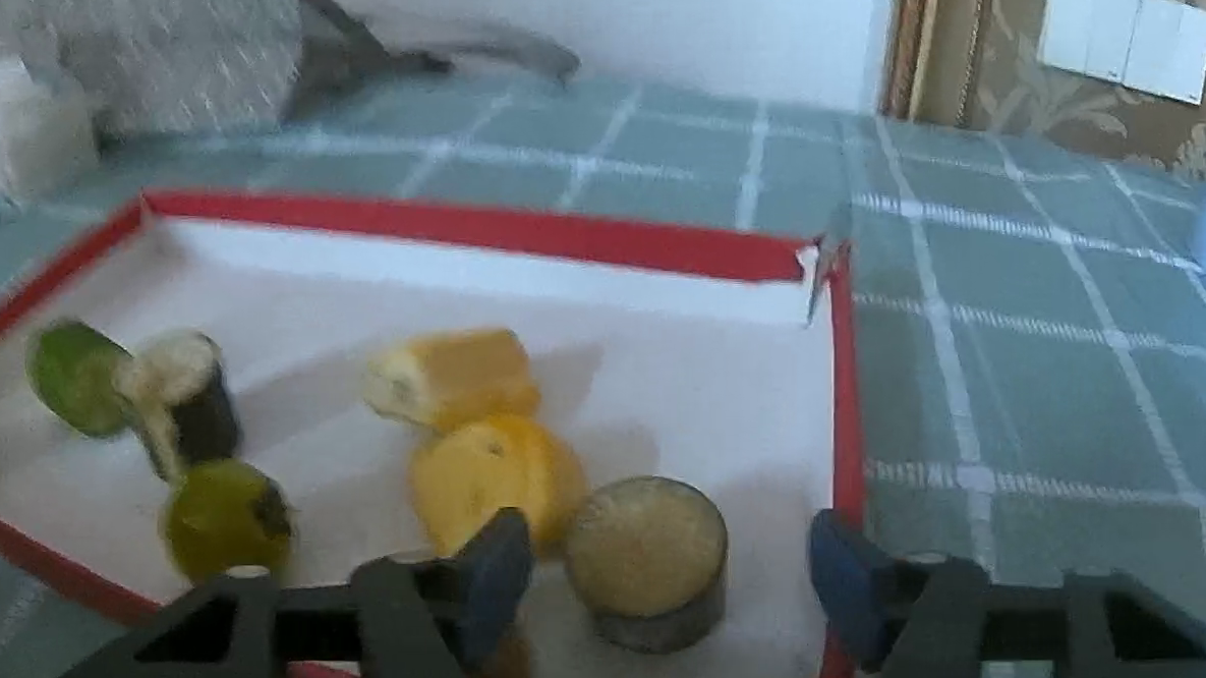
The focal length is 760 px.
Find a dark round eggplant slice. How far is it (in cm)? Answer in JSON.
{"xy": [647, 563], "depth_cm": 15.9}
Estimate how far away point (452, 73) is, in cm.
57.1
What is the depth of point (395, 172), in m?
0.41
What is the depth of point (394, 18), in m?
0.56
